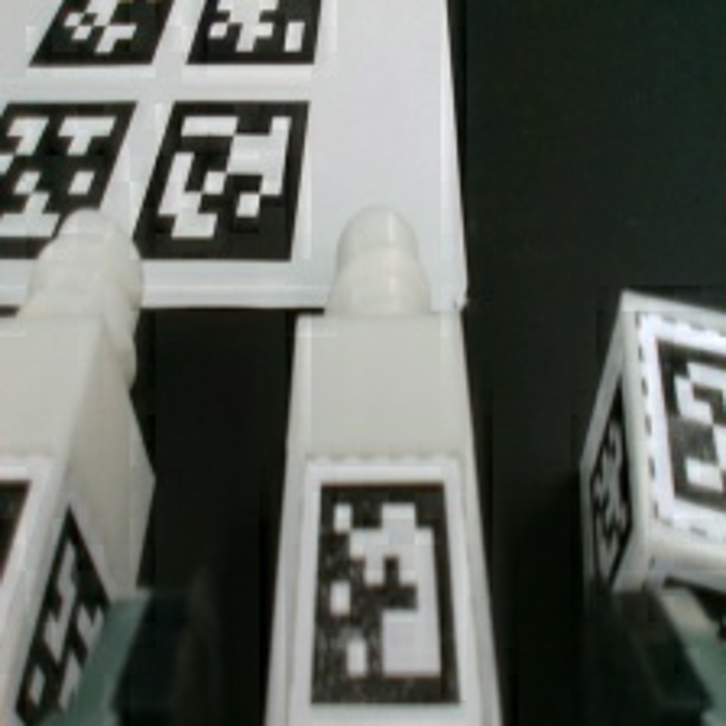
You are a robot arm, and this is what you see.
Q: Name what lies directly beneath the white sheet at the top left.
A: A dark surface
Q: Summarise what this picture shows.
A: White pieces bearing black-and-white square markers stand over a dark surface, with a white sheet of similar markers behind them.
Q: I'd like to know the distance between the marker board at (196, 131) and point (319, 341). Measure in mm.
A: Roughly 105 mm.
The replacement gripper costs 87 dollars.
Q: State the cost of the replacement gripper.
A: The replacement gripper costs 87 dollars.
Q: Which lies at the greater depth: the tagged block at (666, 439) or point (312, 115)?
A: Point (312, 115).
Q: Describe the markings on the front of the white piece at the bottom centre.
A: Black-and-white square code pattern
